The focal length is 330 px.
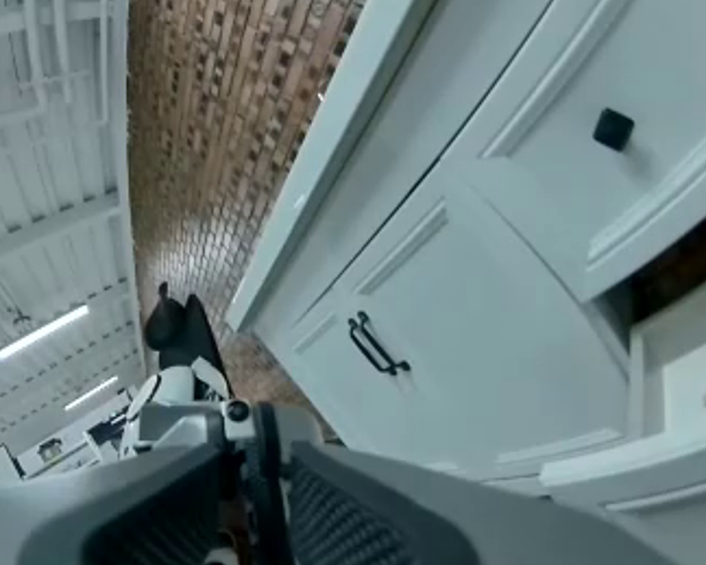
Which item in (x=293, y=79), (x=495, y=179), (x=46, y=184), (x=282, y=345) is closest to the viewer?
(x=495, y=179)

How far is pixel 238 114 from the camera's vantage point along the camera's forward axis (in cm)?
112.9

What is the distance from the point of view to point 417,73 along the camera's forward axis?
32.3 centimetres

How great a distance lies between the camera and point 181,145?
142.9 cm

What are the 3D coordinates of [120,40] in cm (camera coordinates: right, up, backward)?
(-115.8, 133.3, -121.6)

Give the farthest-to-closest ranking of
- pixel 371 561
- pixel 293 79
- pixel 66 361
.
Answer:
pixel 66 361 → pixel 293 79 → pixel 371 561

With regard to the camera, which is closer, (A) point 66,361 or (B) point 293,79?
(B) point 293,79

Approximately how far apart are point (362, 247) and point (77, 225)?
2664mm

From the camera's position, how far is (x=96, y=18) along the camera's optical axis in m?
1.16

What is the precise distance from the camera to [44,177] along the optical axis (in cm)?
160.1

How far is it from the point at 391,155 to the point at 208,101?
3.877ft

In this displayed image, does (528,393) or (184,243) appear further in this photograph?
(184,243)

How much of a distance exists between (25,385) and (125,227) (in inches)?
89.91

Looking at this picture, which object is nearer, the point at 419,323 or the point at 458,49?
the point at 458,49

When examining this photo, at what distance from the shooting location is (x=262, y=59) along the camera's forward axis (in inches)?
37.15

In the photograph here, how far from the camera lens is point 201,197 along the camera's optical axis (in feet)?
5.06

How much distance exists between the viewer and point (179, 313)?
3.688 feet

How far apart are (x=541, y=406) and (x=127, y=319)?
3908 millimetres

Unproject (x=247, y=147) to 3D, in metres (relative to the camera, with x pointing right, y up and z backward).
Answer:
(-0.397, 0.539, -1.191)

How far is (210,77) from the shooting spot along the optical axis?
110.3 cm

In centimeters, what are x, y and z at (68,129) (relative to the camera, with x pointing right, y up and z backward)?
(-182.0, 104.2, -151.6)

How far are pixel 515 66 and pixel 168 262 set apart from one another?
245.0 centimetres

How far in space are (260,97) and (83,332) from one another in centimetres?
331.7
